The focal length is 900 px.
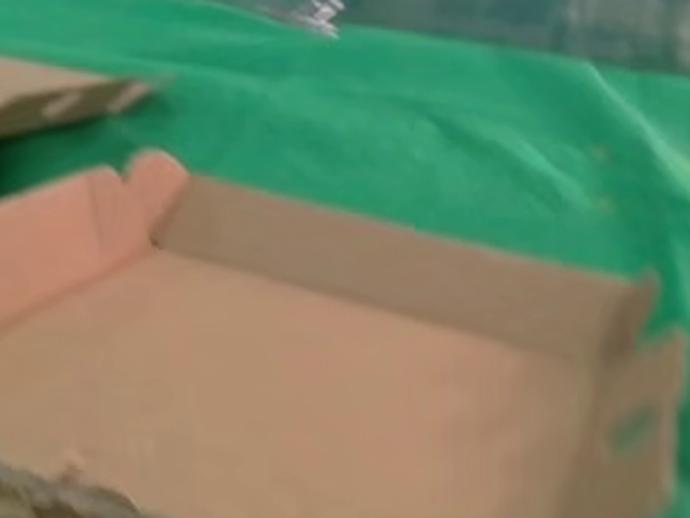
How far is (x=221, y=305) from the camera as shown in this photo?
0.40 m

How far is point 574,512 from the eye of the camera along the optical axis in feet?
0.89

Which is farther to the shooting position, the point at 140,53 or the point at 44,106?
the point at 140,53

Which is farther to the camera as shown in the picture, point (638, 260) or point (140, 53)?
point (140, 53)

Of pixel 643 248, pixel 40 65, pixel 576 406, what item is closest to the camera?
pixel 576 406

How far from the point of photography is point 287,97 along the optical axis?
60.3 centimetres

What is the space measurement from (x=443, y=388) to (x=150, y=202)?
18.4cm

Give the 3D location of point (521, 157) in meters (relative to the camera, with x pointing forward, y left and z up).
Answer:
(0.544, -0.109, 0.063)

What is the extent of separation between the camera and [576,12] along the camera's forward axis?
2.98 m

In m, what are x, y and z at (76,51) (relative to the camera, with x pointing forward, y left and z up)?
(0.656, 0.193, 0.151)

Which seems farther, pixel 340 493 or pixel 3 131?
pixel 3 131

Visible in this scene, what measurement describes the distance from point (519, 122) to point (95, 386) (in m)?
0.35

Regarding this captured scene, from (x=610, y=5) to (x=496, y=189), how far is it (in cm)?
278.3

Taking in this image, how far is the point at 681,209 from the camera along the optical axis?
49.6cm

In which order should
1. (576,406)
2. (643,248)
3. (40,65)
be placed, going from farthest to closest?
(40,65)
(643,248)
(576,406)

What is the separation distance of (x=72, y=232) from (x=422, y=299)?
0.514 ft

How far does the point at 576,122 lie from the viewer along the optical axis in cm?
58.6

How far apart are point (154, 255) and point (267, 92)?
0.666 ft

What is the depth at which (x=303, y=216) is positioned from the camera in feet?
1.47

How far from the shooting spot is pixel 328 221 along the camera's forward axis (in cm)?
44.2

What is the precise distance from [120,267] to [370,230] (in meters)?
0.12

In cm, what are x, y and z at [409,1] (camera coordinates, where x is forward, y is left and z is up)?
(303.4, -22.2, 89.0)

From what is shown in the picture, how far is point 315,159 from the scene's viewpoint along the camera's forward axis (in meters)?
0.54
